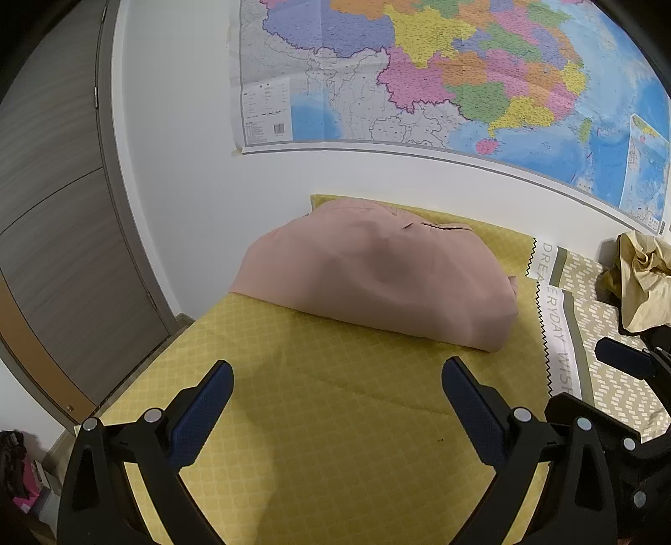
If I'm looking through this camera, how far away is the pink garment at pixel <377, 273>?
0.28 m.
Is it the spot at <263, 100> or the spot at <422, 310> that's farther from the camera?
The spot at <263, 100>.
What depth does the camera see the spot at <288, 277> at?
0.30 m.
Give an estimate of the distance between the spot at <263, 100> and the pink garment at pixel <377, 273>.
0.44 m.
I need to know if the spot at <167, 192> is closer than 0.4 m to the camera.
No.
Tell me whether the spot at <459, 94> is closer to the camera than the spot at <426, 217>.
Yes.
